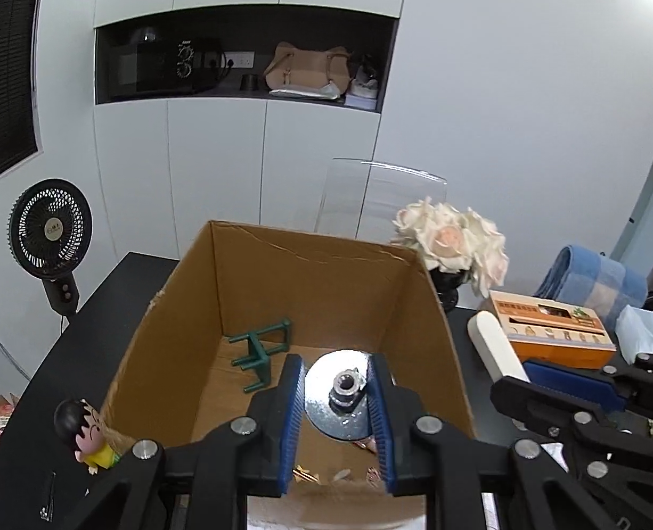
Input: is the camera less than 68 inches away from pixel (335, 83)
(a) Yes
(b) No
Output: a
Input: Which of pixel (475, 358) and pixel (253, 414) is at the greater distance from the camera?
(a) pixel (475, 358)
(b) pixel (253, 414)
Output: a
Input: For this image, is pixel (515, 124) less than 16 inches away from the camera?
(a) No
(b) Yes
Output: a
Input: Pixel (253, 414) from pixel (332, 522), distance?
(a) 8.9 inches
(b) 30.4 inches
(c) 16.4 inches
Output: a
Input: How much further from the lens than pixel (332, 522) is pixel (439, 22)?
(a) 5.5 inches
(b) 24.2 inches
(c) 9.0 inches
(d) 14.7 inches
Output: b
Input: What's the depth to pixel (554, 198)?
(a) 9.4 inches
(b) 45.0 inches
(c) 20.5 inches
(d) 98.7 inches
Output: b
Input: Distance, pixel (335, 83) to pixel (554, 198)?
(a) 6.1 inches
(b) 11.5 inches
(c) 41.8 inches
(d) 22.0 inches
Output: c
